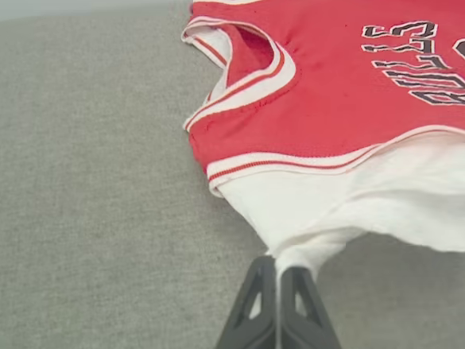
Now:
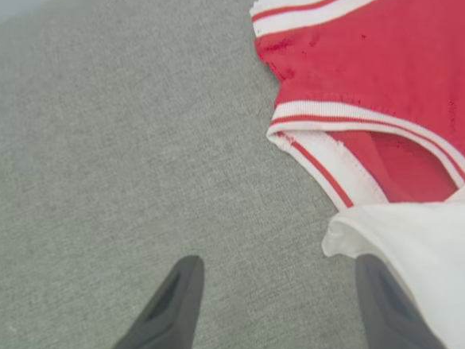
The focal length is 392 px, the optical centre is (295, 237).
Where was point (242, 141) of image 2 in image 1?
[197, 90]
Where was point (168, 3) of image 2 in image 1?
[175, 17]
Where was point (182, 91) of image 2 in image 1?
[164, 59]
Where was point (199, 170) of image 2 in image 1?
[158, 100]
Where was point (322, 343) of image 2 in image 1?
[211, 210]
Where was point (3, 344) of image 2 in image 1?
out of view
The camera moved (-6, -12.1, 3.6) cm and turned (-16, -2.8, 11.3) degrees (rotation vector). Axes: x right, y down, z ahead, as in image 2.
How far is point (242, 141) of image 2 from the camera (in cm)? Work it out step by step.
In image 1: (197, 90)
Lens distortion: small
Corrected for the turn = (197, 90) rotated by (16, 2.8, -11.3) degrees = (161, -24)
Shift in y = -24 − 141 = -165 px
Pixels from centre = -24 − 237 = -261 px
Depth = (focal length × move down − pixels from centre × move ahead) ÷ shift = (392 × (-12.1) − (-261) × 3.6) ÷ (-165) = (-4743.2 − (-939.6)) ÷ (-165) = -3803.6 ÷ (-165) = 23.1 cm
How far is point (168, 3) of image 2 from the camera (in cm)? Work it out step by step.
In image 1: (175, 17)
Lens distortion: small
Corrected for the turn = (175, 17) rotated by (16, 2.8, -11.3) degrees = (111, -116)
Shift in y = -116 − 3 = -119 px
Pixels from centre = -116 − 237 = -353 px
Depth = (focal length × move down − pixels from centre × move ahead) ÷ shift = (392 × (-12.1) − (-353) × 3.6) ÷ (-119) = (-4743.2 − (-1270.8)) ÷ (-119) = -3472.4 ÷ (-119) = 29.2 cm
